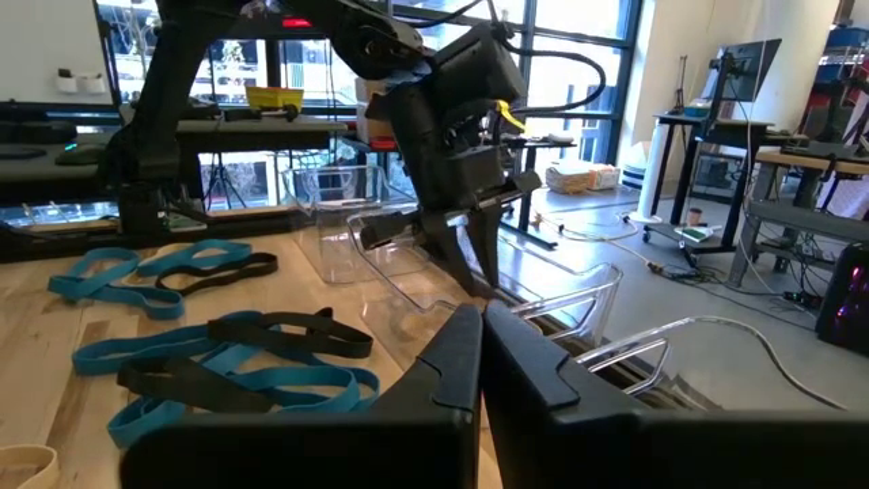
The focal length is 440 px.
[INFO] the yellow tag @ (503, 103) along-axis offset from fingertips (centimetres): 32
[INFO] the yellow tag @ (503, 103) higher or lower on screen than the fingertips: higher
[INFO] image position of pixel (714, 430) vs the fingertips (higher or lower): lower
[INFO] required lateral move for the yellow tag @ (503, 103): right
